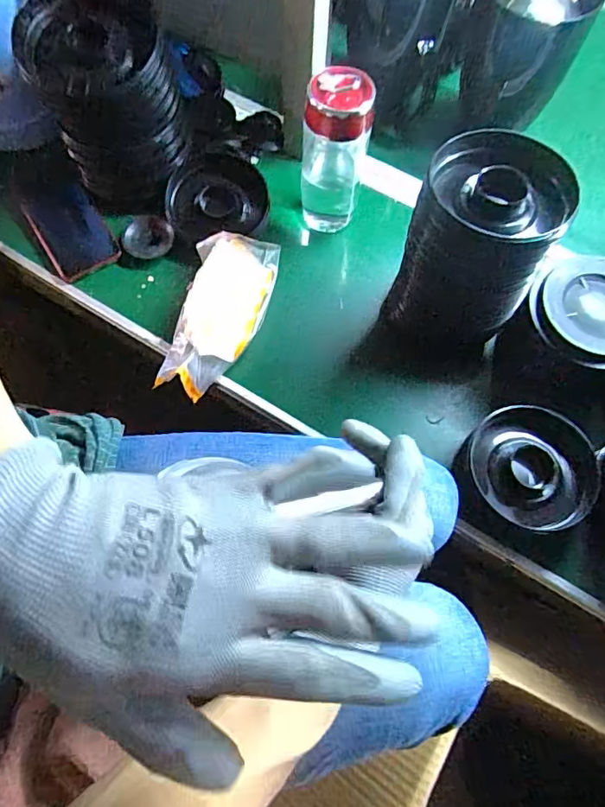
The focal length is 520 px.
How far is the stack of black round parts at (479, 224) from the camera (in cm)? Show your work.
Edges: (522, 134), (439, 343)
Physical span ≈ 22.4 cm
Span in pixels = √((522 − 439)² + (343 − 134)²) = 225 px
Distance = focal length × physical span / span in pixels = 520 × 22.4 / 225 = 51.8 cm
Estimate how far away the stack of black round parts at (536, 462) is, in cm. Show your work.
Edges: (466, 457), (604, 457)
Physical span ≈ 13.8 cm
Span in pixels = 604 − 466 = 138 px
Distance = focal length × physical span / span in pixels = 520 × 13.8 / 138 = 52.0 cm
